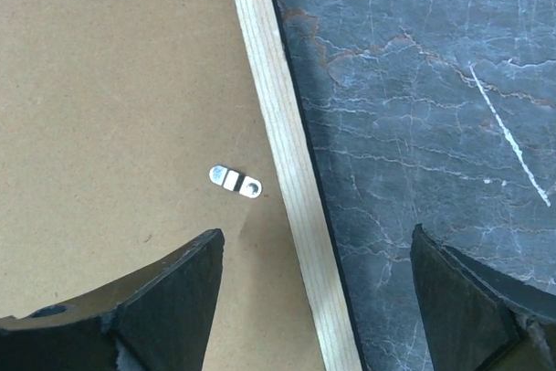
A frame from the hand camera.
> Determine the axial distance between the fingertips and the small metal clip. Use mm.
31 mm
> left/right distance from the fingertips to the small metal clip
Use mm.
39 mm left
